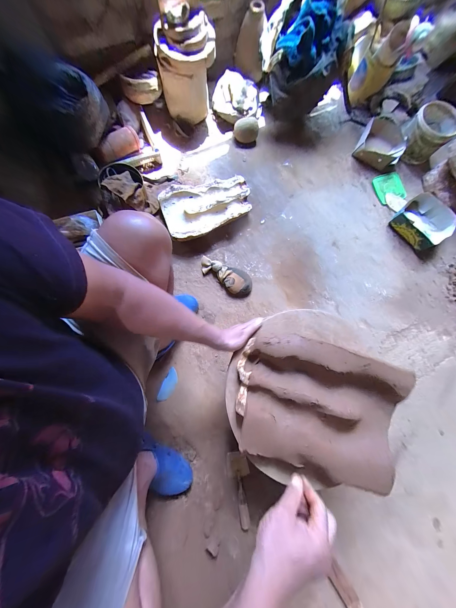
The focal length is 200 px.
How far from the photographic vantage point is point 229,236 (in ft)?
2.848

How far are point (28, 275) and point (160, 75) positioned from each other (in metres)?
0.995

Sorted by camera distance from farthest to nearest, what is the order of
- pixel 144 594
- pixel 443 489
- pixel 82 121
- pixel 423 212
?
pixel 423 212, pixel 443 489, pixel 82 121, pixel 144 594

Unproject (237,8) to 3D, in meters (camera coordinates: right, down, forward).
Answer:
(0.033, -0.998, 0.691)

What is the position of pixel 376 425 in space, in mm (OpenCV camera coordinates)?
(327, 266, 450)

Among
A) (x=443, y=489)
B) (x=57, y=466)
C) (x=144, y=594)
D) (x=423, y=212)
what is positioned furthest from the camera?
(x=423, y=212)

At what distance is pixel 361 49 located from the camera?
858 mm

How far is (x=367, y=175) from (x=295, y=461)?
1.131 metres

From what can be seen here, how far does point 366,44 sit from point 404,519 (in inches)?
70.27

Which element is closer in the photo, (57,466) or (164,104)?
(57,466)

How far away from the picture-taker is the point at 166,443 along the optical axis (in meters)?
0.712

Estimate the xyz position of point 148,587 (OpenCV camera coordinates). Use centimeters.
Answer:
(-13.5, 48.0, 34.7)

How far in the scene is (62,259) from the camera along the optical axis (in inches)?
8.64

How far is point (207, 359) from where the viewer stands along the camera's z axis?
0.759m

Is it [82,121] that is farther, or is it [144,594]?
[82,121]

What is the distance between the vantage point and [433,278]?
844 millimetres

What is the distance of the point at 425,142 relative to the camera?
844 mm

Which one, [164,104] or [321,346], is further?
[164,104]

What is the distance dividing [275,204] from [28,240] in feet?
2.865

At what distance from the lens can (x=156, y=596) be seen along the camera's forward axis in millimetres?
347

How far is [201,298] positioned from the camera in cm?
80.2

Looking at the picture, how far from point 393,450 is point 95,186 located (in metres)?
1.443

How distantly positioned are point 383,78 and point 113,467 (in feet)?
5.065
